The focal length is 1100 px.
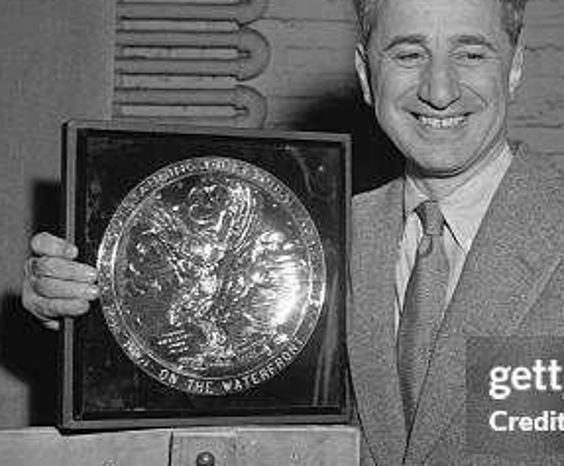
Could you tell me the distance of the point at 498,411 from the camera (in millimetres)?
1412

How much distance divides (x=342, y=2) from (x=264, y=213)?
204 cm

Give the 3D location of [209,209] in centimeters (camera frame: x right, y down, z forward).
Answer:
(-9, -3, 131)

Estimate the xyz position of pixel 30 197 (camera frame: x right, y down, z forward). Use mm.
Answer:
(-398, -56, 1775)

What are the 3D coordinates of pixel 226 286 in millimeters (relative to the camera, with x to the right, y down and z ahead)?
(-65, 64, 1323)

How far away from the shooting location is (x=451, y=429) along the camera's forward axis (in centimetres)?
142

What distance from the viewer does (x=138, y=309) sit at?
130 cm

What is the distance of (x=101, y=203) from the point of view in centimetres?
128

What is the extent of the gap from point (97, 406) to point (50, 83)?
70 cm

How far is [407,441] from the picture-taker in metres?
1.45

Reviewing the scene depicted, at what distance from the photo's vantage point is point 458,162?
59.5 inches

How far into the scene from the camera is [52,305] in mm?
1287

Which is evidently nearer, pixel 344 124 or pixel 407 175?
pixel 407 175

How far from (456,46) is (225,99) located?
1799 mm

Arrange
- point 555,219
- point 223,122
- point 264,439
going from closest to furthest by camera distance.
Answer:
point 264,439 < point 555,219 < point 223,122

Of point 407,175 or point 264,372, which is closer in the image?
point 264,372

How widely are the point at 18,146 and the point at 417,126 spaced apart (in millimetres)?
662

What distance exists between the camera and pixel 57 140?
1.78 m

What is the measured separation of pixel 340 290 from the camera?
133 cm

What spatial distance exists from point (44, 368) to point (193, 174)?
61cm

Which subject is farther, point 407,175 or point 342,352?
point 407,175

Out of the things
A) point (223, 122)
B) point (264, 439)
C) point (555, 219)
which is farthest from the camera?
point (223, 122)

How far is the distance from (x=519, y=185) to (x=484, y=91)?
143 millimetres
